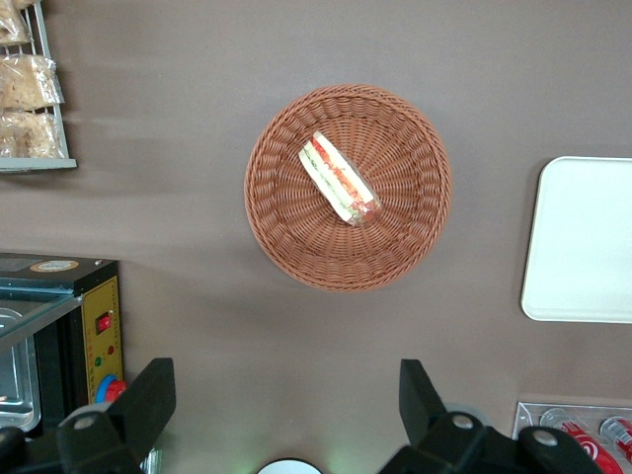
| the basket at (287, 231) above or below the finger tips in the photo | above |
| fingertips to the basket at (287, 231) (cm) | 44 |
